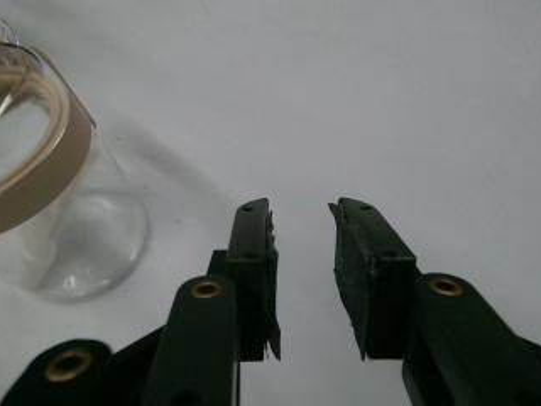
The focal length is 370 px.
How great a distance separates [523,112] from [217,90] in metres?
0.215

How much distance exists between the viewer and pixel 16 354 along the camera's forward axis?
185 mm

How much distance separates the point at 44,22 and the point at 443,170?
36.7 centimetres

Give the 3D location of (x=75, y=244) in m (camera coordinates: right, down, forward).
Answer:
(-0.114, 0.024, 0.214)

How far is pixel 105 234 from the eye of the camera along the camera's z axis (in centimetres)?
21.8

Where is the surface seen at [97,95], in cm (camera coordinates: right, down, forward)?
(-13.4, -8.3, 28.4)

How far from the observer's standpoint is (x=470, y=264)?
193 millimetres

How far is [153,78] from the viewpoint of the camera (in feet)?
0.948

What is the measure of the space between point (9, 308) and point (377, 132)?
9.53 inches

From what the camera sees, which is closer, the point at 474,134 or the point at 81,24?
the point at 474,134

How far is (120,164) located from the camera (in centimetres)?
24.7

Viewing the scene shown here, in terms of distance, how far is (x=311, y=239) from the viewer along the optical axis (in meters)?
0.208

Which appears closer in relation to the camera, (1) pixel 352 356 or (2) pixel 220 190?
(1) pixel 352 356

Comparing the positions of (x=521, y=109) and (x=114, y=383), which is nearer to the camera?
(x=114, y=383)

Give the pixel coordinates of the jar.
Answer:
(7, 178)

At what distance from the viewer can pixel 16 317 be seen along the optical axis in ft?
0.643

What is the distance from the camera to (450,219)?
208 millimetres

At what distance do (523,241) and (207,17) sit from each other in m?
0.299
